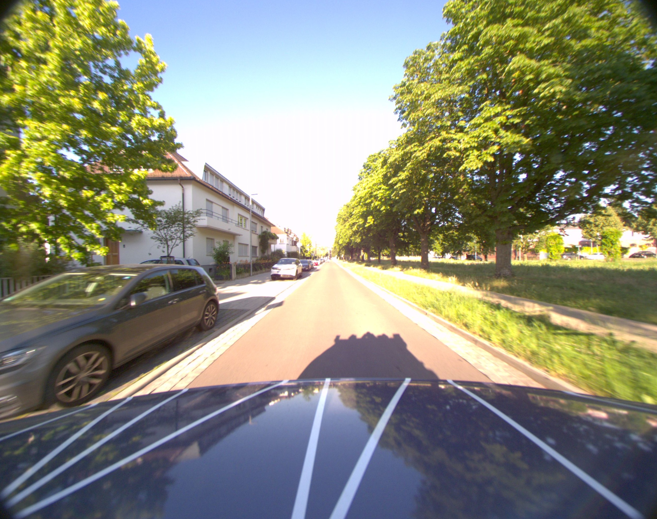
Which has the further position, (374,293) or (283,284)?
(283,284)

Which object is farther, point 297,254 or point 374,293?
point 297,254

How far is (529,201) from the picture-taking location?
1075cm

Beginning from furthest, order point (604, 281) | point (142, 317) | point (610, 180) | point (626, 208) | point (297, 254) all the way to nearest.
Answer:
1. point (297, 254)
2. point (604, 281)
3. point (626, 208)
4. point (610, 180)
5. point (142, 317)

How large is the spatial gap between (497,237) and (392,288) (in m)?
5.50

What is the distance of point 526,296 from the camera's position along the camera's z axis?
8290mm

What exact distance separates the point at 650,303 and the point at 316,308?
8.96 metres

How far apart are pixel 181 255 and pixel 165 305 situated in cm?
1486

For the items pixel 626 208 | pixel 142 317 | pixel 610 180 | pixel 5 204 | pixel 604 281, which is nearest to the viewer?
pixel 142 317

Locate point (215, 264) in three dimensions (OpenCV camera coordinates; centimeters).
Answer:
(-955, 45, 1998)

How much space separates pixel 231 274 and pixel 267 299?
7945 mm

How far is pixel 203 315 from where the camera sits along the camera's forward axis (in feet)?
16.3

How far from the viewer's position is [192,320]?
4.56 meters

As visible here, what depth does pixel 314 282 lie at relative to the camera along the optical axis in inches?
646

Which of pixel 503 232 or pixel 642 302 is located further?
pixel 503 232

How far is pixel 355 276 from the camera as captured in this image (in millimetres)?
23014

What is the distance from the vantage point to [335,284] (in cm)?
1616

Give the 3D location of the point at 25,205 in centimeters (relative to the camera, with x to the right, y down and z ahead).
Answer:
(-791, -142, 616)

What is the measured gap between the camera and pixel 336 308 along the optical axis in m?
8.20

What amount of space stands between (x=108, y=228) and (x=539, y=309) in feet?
43.4

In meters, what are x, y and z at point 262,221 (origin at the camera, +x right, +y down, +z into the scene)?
(-9.68, -5.55, 34.27)

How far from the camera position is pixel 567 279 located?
11.5m

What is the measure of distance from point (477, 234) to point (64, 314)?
18.5m
